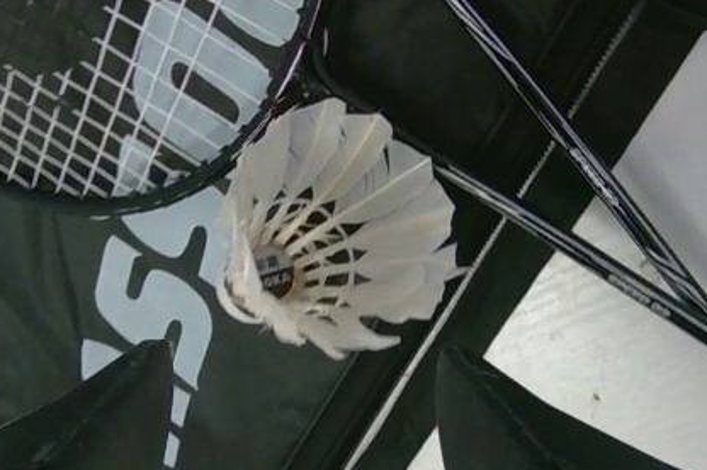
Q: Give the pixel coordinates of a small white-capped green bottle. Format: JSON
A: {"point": null}
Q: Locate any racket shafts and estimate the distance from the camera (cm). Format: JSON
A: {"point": [636, 285], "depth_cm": 20.0}
